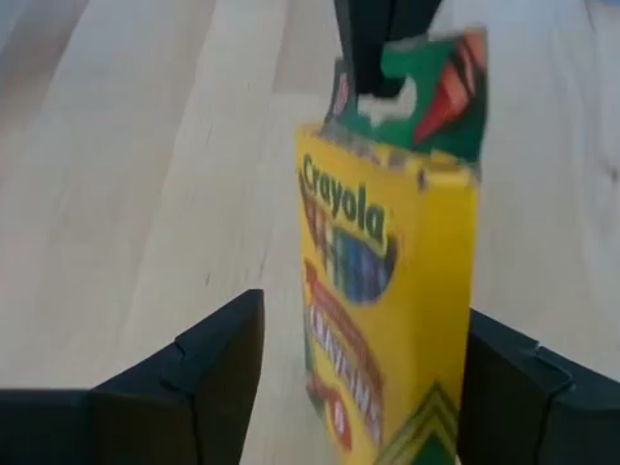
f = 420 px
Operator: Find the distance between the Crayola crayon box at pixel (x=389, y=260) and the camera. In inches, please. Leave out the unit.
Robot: 2.9
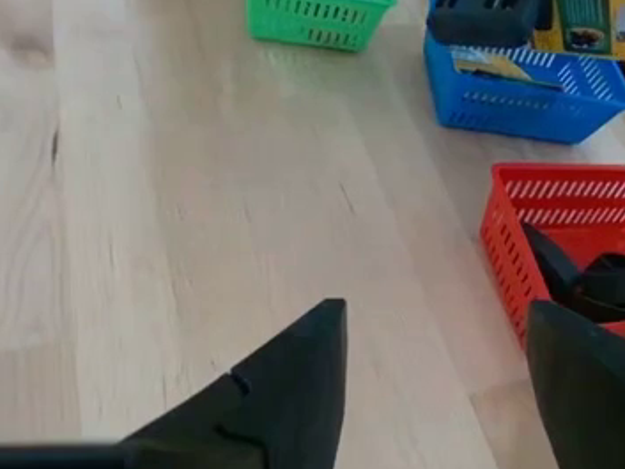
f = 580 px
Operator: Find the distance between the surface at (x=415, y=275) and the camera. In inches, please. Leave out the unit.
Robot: 13.7
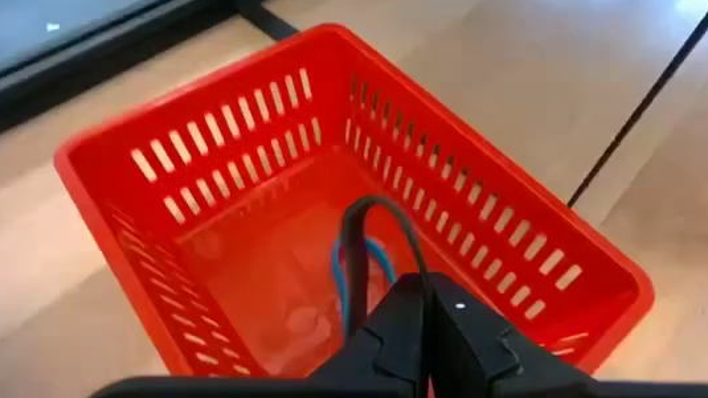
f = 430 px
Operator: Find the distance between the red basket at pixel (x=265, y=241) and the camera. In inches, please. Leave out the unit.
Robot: 7.2
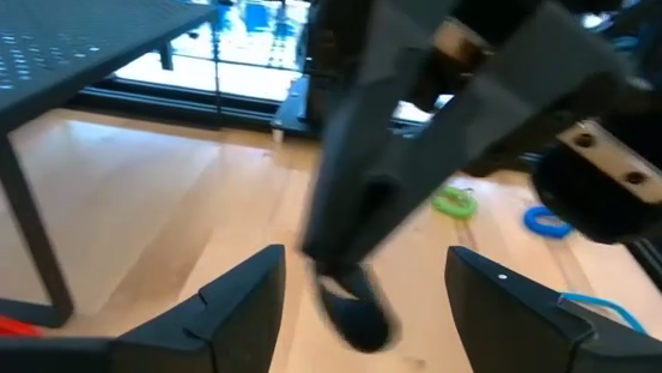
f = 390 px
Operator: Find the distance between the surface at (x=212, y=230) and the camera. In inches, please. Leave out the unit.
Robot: 14.1
